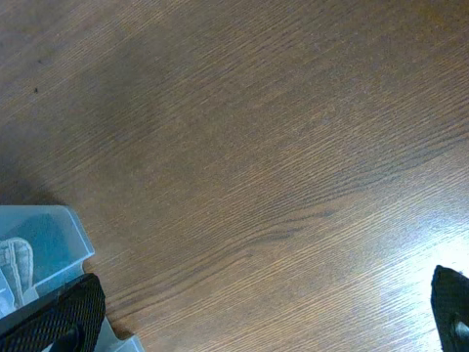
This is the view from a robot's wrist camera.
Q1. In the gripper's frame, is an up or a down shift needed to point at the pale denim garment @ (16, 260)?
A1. down

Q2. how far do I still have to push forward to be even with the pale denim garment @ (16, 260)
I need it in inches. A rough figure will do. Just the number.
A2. 6

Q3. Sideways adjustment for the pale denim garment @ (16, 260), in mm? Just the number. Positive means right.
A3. -208

